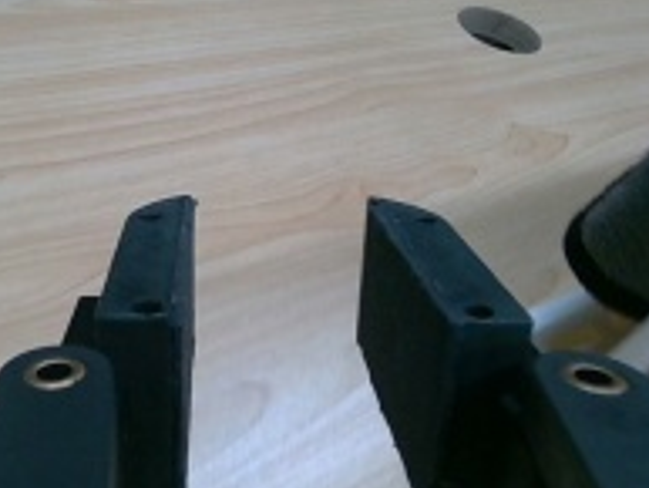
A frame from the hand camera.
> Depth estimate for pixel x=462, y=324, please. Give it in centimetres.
roughly 7.5 centimetres
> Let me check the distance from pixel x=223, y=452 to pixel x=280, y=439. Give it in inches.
roughly 0.7 inches
